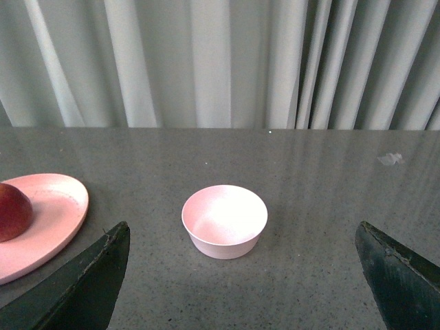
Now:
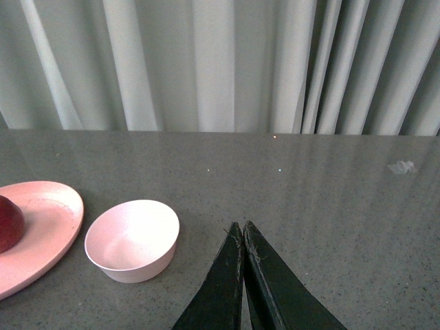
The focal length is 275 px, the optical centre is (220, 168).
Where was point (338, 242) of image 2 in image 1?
[329, 227]
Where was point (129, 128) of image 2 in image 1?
[130, 125]
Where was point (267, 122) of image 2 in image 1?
[263, 118]
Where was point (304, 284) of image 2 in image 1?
[297, 264]
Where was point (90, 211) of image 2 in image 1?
[94, 201]
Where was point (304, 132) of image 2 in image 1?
[298, 127]
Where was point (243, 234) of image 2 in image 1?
on the gripper
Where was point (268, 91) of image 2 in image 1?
[263, 88]
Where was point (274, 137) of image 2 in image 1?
[269, 132]
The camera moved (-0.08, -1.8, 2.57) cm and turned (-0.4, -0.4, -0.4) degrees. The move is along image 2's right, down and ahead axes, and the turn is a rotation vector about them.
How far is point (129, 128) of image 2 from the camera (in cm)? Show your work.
Same point in image 1: (130, 125)
Lens distortion: small
Corrected for the turn = (130, 125) rotated by (0.4, 0.4, 0.4) degrees = (132, 123)
Parallax in y = 123 - 128 = -5 px, too small to triangulate
Depth ≈ 71.4 cm
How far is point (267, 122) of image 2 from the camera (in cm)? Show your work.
Same point in image 1: (263, 118)
Lens distortion: small
Corrected for the turn = (263, 118) rotated by (0.4, 0.4, 0.4) degrees = (265, 116)
Parallax in y = 116 - 122 = -6 px, too small to triangulate
Depth ≈ 70.1 cm
